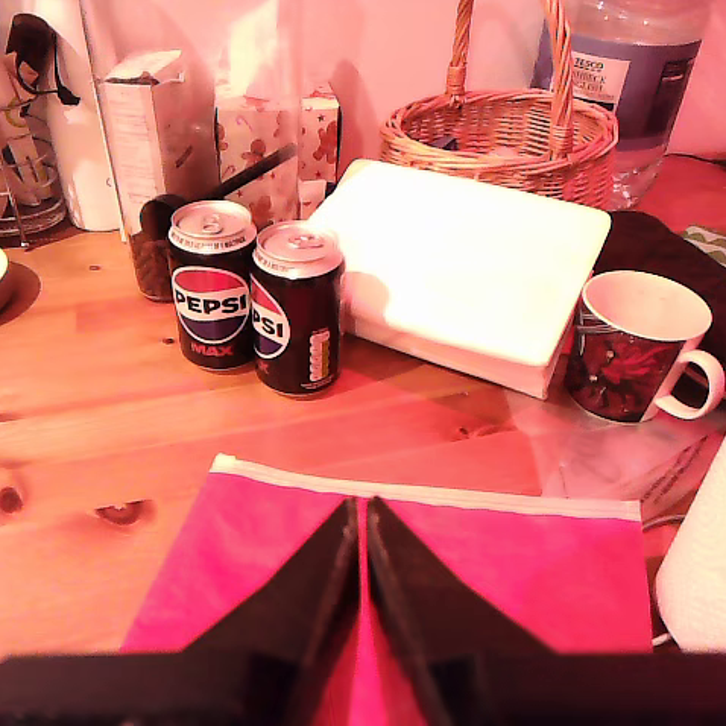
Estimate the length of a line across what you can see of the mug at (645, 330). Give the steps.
Physical span ≈ 10.2 cm
Edges: (645, 272), (645, 419)
Span in the image = 419 − 272 = 147 px
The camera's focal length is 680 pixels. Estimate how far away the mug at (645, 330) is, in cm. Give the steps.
Depth = focal length × physical span ÷ span in the image = 680 × 10.2 ÷ 147 = 47.2 cm
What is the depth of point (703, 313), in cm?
44.4
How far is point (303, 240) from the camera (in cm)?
43.4
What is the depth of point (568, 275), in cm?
47.4
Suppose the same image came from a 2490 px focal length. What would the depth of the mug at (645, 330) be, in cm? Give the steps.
Depth = focal length × physical span ÷ span in the image = 2490 × 10.2 ÷ 147 = 172.8 cm
